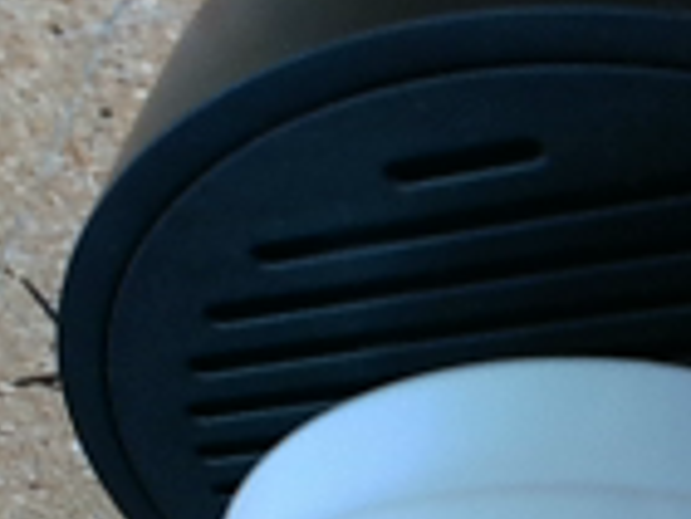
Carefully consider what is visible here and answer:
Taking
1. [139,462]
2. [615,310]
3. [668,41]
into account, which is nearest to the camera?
[668,41]

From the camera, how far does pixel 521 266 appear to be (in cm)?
13.2

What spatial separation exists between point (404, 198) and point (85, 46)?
0.174ft

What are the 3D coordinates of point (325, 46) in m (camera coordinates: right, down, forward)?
(-0.001, -0.017, 0.121)

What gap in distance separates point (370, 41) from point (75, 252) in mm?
39

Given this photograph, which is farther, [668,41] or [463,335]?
[463,335]

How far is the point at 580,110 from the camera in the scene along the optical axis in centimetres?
11.8

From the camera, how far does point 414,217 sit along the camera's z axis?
0.131m

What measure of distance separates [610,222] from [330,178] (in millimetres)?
24

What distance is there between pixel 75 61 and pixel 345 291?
1.90 inches

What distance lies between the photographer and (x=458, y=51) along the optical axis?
4.65 inches

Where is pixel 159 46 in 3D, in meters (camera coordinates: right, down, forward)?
(-0.020, -0.023, 0.165)

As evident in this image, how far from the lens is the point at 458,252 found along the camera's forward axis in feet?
0.435

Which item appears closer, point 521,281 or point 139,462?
point 521,281

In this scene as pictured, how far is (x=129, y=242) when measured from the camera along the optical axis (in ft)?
0.460

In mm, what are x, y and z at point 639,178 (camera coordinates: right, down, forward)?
(24, -7, 122)

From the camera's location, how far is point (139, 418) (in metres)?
0.158

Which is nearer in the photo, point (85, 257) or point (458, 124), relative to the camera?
point (458, 124)

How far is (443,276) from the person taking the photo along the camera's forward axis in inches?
5.31

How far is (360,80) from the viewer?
0.122m

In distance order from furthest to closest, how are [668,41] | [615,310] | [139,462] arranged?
[139,462] → [615,310] → [668,41]

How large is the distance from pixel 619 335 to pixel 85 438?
6.0 cm

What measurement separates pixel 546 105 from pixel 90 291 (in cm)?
5.0
